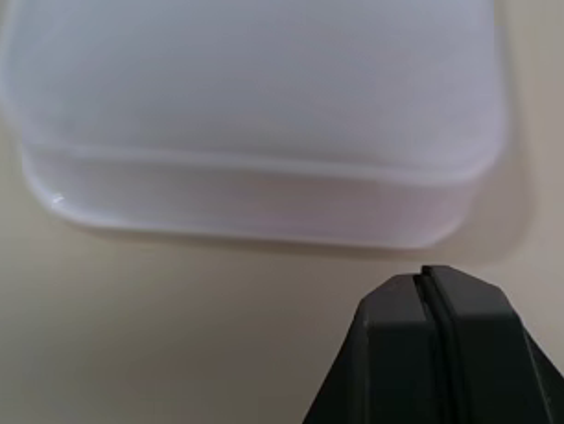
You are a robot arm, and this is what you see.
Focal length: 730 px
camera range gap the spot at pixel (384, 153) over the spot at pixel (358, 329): 26 mm
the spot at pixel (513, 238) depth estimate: 122 mm
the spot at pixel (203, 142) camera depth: 101 mm
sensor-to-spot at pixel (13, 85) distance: 103 mm
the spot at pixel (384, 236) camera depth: 115 mm
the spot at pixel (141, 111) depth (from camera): 101 mm
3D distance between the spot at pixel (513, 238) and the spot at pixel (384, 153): 36 mm
